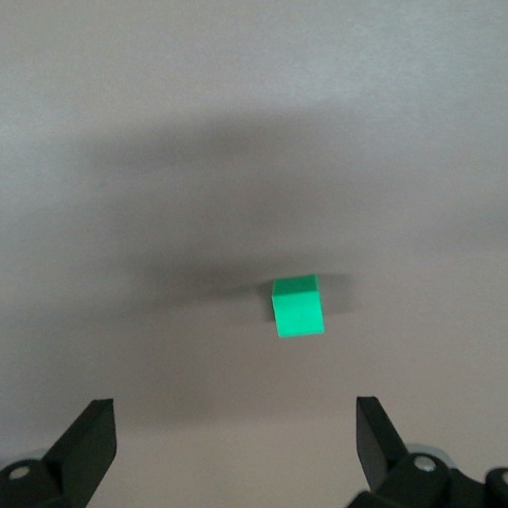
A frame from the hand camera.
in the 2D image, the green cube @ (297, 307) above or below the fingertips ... above
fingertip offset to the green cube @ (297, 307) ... right 0.040 m, up 0.001 m, forward 0.158 m
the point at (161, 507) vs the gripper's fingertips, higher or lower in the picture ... lower
